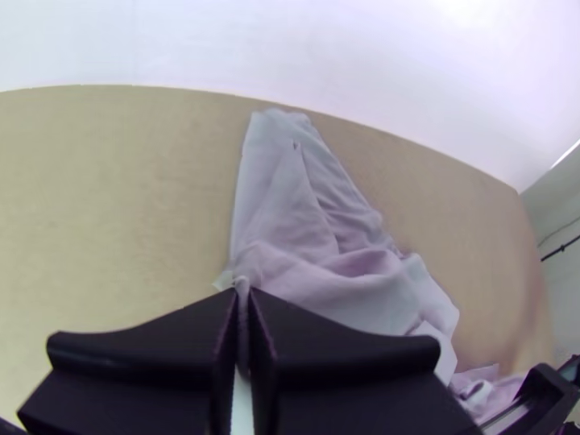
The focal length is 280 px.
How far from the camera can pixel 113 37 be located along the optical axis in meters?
0.215

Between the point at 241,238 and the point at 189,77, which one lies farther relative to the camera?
the point at 189,77

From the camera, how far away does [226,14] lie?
0.235 meters

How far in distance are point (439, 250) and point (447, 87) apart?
0.257m

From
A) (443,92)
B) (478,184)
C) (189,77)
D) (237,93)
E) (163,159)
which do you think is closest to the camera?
(163,159)

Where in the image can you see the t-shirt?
(326,266)

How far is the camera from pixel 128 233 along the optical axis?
0.656ft

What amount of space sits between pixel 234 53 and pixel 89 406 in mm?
340

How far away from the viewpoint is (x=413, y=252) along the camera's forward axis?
31.6cm

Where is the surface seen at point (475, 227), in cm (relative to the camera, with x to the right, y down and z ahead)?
(33.7, 1.6, 41.8)

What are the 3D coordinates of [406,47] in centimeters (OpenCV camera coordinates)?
(16.6, -22.3, 29.9)

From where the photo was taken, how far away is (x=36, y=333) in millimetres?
131

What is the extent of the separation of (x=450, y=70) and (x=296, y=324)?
0.447 m

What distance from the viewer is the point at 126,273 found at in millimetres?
186

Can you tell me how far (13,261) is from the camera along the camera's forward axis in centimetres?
14.2

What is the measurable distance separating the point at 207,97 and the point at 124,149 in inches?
4.93

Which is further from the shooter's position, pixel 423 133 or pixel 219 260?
pixel 423 133

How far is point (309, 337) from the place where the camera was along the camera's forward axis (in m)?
0.053
